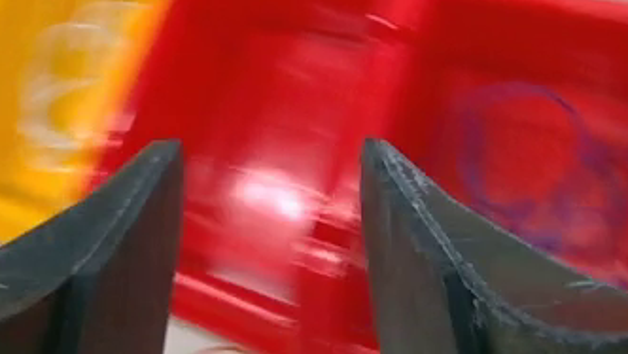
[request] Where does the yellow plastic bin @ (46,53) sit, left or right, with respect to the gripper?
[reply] left
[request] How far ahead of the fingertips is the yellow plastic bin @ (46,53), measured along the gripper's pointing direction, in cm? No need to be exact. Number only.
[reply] 21
